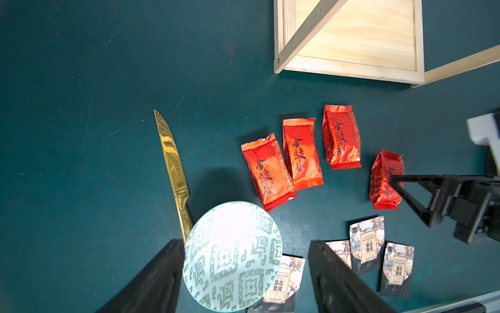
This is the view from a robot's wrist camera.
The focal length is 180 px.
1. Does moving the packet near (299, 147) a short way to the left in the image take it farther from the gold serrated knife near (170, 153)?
No
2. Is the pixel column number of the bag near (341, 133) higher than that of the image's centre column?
Yes
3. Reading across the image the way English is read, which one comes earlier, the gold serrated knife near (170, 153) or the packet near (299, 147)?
The gold serrated knife
